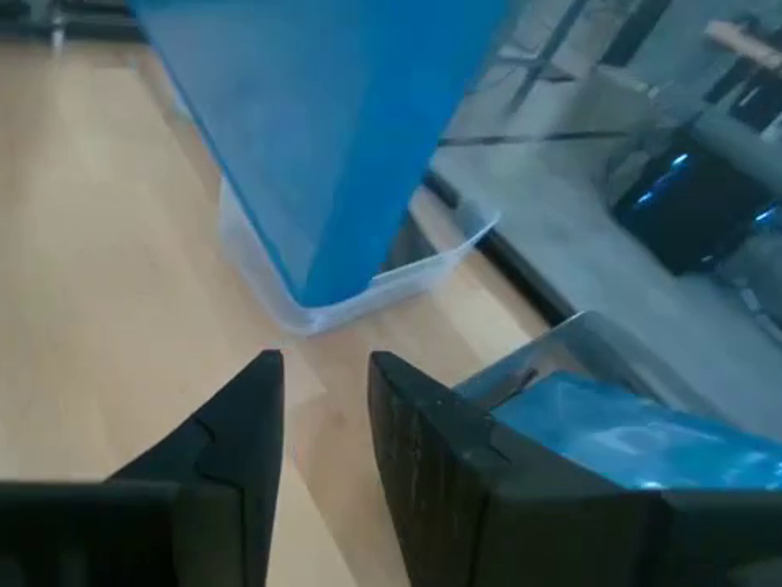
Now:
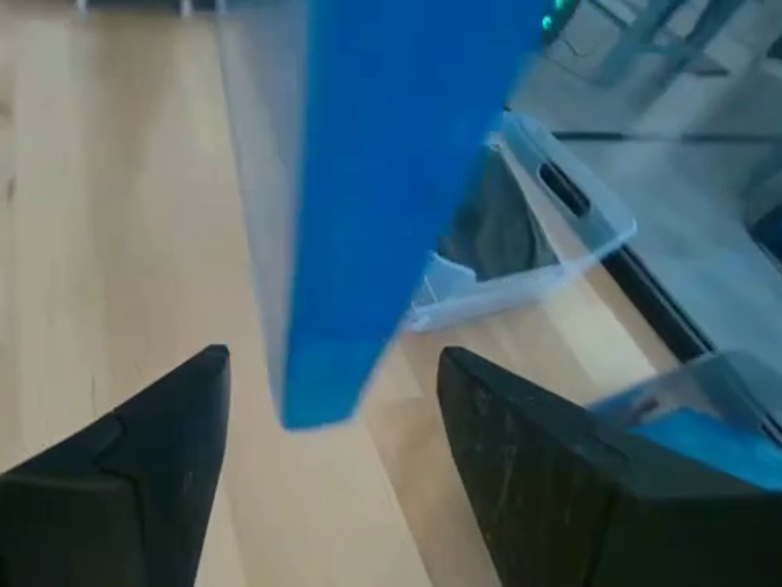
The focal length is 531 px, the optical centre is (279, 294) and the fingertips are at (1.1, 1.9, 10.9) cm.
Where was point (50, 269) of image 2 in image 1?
out of view
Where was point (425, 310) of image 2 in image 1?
[320, 311]
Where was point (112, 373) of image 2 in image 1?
[1, 410]
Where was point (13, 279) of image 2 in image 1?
out of view
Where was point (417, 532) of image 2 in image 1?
[335, 528]
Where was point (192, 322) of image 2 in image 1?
[85, 348]
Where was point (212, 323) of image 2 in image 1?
[105, 347]
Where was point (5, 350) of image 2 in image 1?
out of view
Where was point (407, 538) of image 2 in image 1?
[326, 536]
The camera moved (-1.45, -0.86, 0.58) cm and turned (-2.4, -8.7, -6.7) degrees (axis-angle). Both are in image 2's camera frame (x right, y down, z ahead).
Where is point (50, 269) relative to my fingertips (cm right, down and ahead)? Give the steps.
In image 1: out of view, so can't triangulate
Depth by eye ≈ 32.5 cm
Right of the camera ≈ -14.2 cm
Down from the camera ≈ -1.5 cm
From the fingertips = (right, down, depth) - fingertips = (-14.2, -1.5, 32.5) - (1.1, 1.9, 10.9) = (-15.3, -3.4, 21.6) cm
Between the fingers? no
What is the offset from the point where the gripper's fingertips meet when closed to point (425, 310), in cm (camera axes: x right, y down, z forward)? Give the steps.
In image 1: (320, 311)
Lens distortion: small
With the camera's turn undone = (320, 311) rotated by (2.4, 8.7, 6.7) degrees = (401, 298)
Parallax in x = 401 - 425 = -24 px
Pixels from centre = 401 - 279 = 122 px
Depth = (focal length * move right - pixels from centre * move ahead) / parallax = (531 * (-1.45) - 122 * 0.58) / (-24) = (-769.95 - 70.76) / (-24) = -840.71 / (-24) = 35.0 cm
Right of the camera = (x - centre x) * depth / focal length = (425 - 279) * 35.0 / 531 = 9.6 cm
Down from the camera = (y - centre y) * depth / focal length = (310 - 294) * 35.0 / 531 = 1.1 cm
From the fingertips = (right, down, depth) - fingertips = (9.6, 1.1, 35.0) - (1.1, 1.9, 10.9) = (8.5, -0.8, 24.1) cm
Between the fingers? no
